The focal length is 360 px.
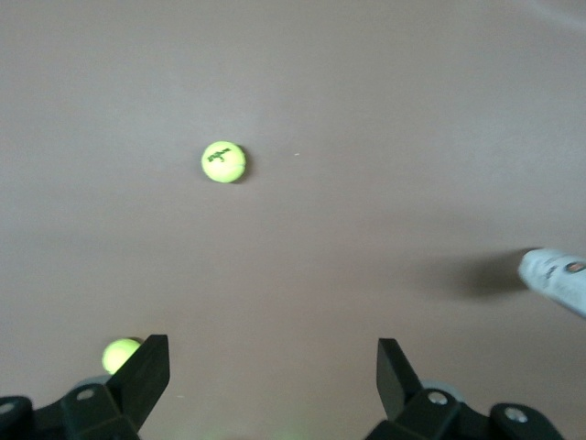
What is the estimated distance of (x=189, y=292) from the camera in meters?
0.675

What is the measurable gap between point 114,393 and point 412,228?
1.870ft

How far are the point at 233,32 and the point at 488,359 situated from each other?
73.5 centimetres

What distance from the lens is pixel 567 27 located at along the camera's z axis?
554 mm

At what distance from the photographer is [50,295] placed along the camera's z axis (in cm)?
70.1

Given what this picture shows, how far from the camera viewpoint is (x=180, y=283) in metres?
0.674

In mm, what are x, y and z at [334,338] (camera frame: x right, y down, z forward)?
(73, 215, 663)

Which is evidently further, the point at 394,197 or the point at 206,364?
the point at 206,364

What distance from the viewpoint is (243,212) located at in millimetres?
642

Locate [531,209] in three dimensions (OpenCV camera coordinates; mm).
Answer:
(402, -25, 600)

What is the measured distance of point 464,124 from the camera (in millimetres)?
588

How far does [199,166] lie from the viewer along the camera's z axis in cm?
63.6

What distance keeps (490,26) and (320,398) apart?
71.6 centimetres

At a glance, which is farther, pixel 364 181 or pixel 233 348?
pixel 233 348

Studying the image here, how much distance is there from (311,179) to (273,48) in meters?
0.229

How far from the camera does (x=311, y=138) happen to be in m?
0.613

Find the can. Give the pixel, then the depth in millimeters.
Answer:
[557,280], 512 millimeters
